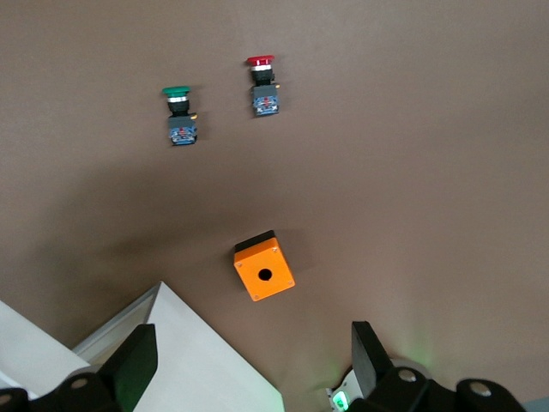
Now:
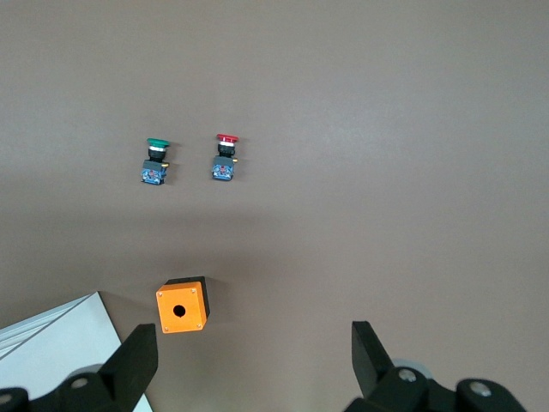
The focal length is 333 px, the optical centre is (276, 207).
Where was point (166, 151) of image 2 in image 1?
[189, 99]
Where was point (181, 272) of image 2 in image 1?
[247, 233]
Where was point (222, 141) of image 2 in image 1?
[256, 65]
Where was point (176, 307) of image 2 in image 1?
[260, 272]
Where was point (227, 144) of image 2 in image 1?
[264, 68]
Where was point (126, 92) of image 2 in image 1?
[110, 35]
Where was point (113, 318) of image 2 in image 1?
[188, 301]
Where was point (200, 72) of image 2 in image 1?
out of view
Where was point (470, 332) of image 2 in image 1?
out of view
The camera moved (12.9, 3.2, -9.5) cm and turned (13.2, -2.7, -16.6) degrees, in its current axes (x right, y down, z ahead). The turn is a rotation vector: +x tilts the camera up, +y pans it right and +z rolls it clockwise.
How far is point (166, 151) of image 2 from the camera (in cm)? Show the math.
In image 1: (189, 99)
Lens distortion: small
Corrected for the turn = (189, 99) rotated by (-13.2, 2.7, 16.6) degrees = (231, 162)
Parallax in x = 231 − 166 = 65 px
Pixels from centre = 231 − 276 = -45 px
Depth = (focal length × move right − pixels from centre × move ahead) ÷ parallax = (333 × 12.9 − (-45) × (-9.5)) ÷ 65 = (4295.7 − 427.5) ÷ 65 = 3868.2 ÷ 65 = 59.5 cm
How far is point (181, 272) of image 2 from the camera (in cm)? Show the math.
In image 1: (247, 233)
Lens distortion: small
Corrected for the turn = (247, 233) rotated by (-13.2, 2.7, 16.6) degrees = (244, 304)
Parallax in x = 244 − 181 = 63 px
Pixels from centre = 244 − 276 = -32 px
Depth = (focal length × move right − pixels from centre × move ahead) ÷ parallax = (333 × 12.9 − (-32) × (-9.5)) ÷ 63 = (4295.7 − 304) ÷ 63 = 3991.7 ÷ 63 = 63.4 cm
